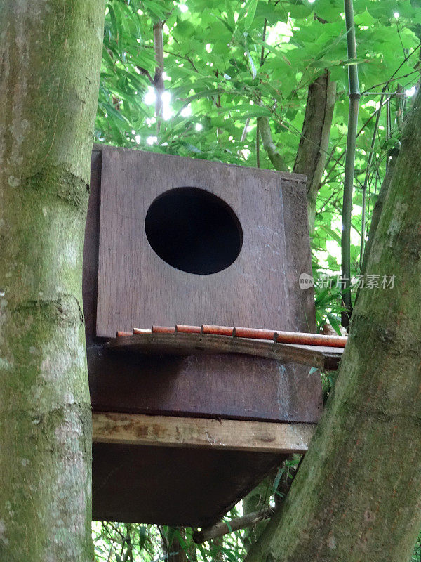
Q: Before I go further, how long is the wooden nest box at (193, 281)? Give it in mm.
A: About 563 mm.
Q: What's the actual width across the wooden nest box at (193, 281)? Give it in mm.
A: About 351 mm.
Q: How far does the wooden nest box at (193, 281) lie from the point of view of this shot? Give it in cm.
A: About 153.5 cm.
